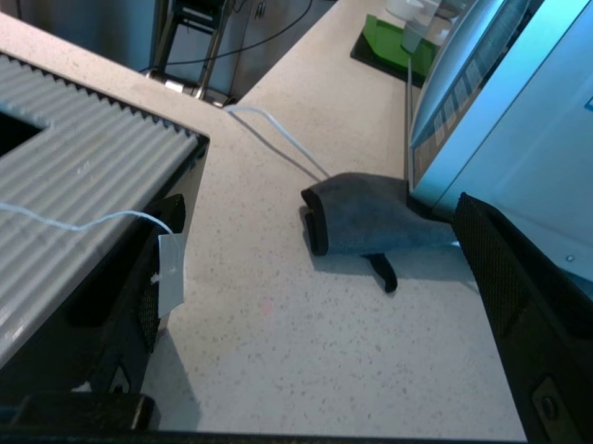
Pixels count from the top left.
farther from viewpoint the spot at pixel (408,355) vs the spot at pixel (106,21): spot at pixel (106,21)
farther from viewpoint the spot at pixel (513,186) vs the spot at pixel (35,144): spot at pixel (513,186)
farther from viewpoint the spot at pixel (271,44) vs the spot at pixel (343,317): spot at pixel (271,44)
lens-to-spot at pixel (188,67) distance (cm): 138.3
